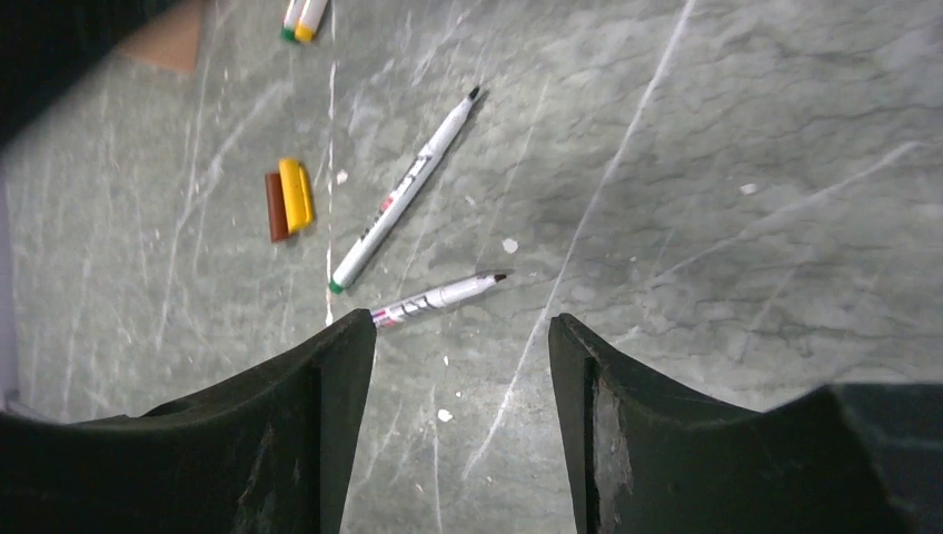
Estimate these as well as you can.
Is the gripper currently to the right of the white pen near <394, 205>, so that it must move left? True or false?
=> true
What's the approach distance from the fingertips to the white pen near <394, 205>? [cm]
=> 9.7 centimeters more.
